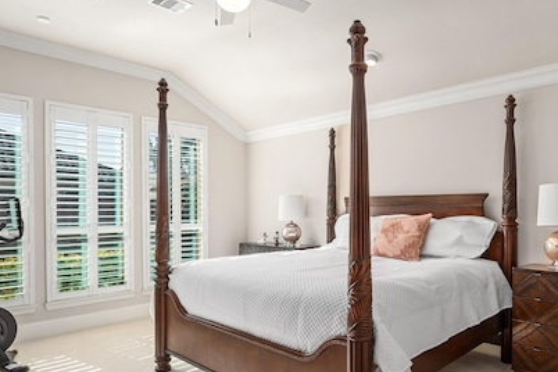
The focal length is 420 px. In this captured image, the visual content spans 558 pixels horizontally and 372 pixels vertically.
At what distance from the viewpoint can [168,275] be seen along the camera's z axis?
342cm

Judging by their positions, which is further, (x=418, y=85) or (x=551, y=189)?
(x=418, y=85)

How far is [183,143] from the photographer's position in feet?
18.2

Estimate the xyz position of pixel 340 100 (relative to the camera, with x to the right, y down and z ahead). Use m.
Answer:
(0.72, -0.98, 4.89)

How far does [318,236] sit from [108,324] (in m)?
2.64

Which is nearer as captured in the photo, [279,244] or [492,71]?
[492,71]

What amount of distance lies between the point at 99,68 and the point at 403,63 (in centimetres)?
325

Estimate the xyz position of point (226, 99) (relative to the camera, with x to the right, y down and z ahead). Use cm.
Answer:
(-66, -111, 555)

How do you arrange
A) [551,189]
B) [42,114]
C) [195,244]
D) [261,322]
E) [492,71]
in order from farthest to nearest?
1. [195,244]
2. [42,114]
3. [492,71]
4. [551,189]
5. [261,322]

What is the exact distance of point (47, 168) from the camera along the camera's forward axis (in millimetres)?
4403

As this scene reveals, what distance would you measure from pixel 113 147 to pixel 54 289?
5.32ft

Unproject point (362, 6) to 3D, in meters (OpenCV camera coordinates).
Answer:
(0.65, -1.36, 3.25)

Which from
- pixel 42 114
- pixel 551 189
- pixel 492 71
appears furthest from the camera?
pixel 42 114

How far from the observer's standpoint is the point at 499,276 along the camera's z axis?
3.34 meters

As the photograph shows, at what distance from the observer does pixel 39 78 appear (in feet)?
14.5

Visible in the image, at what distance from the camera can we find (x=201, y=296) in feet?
9.79

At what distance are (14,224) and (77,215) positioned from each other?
0.64 meters

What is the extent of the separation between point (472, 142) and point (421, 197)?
28.5 inches

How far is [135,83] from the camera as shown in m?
5.10

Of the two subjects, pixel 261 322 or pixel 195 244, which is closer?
pixel 261 322

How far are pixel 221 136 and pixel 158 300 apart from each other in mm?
3034

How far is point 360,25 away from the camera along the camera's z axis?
205 cm

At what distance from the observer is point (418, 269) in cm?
294
